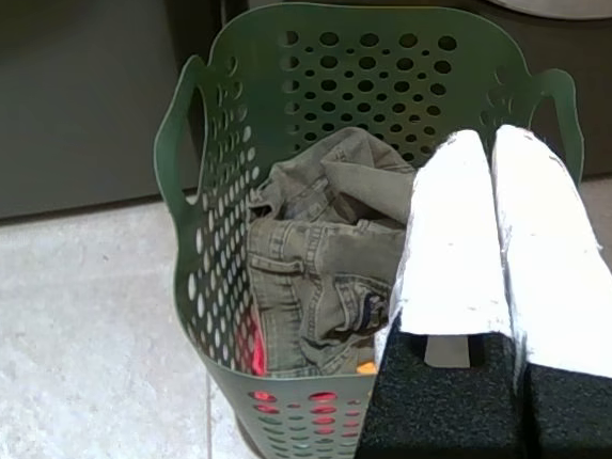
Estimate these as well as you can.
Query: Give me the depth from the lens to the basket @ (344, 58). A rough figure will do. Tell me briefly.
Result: The range from the camera to the basket @ (344, 58) is 0.68m.
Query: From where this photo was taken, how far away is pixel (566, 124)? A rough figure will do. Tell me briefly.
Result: Judging by eye, pixel (566, 124) is 0.51m from the camera.
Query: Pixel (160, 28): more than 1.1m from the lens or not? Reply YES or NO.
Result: NO
